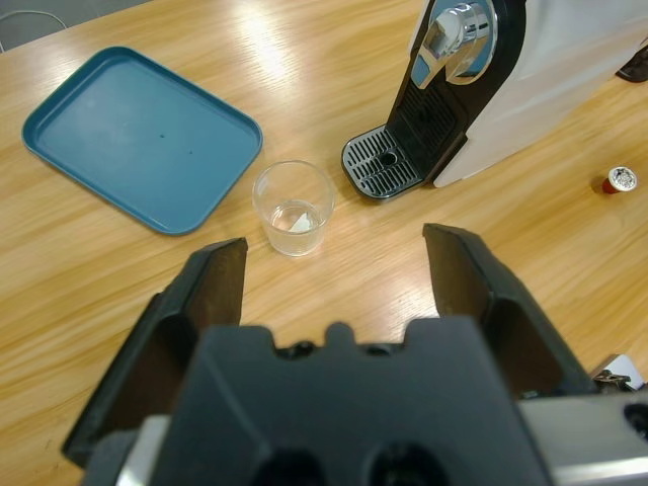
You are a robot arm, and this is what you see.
**Can you tell how far the surface at (x=521, y=242) is from the camera (cm)?**
about 36.8 centimeters

**The blue tray near (x=142, y=138) or the surface at (x=524, y=308): which one is farther away from the camera?**
the blue tray near (x=142, y=138)

**Compared with the surface at (x=181, y=184), is the surface at (x=153, y=321) closer to the camera?**
yes

**Determine the distance from the surface at (x=380, y=151) to the blue tray near (x=142, y=138). Report lengths in cm.**
about 27.7 centimeters

**Depth to the surface at (x=380, y=151), please. Report lengths in cm.**
about 35.4 centimeters

**Checking: how far is the surface at (x=524, y=308) from the surface at (x=512, y=137) (cm)?**
about 32.4 centimeters

